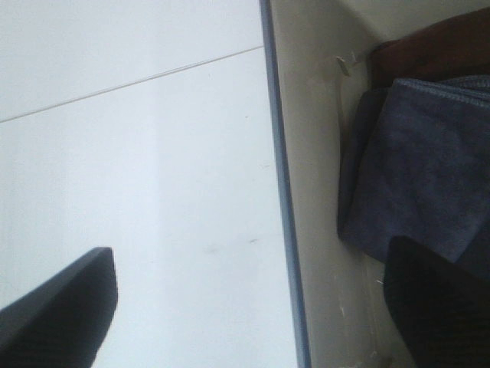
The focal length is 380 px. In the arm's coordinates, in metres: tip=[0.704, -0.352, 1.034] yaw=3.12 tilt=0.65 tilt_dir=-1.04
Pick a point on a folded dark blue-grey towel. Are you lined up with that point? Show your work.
Folded dark blue-grey towel: at (413, 169)
Spot straight below the gripper: (312, 256)
Offset right in the image ≈ 0.066 m
Offset up in the image ≈ 0.072 m
Image right, in the arm's axes = (cos(yaw), sin(yaw)) = (cos(3.12), sin(3.12)) = (-1.000, 0.022)
Image up, in the arm's axes = (-sin(yaw), cos(yaw)) = (-0.022, -1.000)
Move = offset right * image right + offset up * image up = 0.066 * (-1.000, 0.022) + 0.072 * (-0.022, -1.000) = (-0.068, -0.071) m
New position = tip + move = (0.704, -0.352) + (-0.068, -0.071) = (0.636, -0.423) m
Length of the move = sqrt((-0.068)^2 + (-0.071)^2) = 0.098 m
Lined up (within 0.02 m)? 0.098 >= 0.02, so no
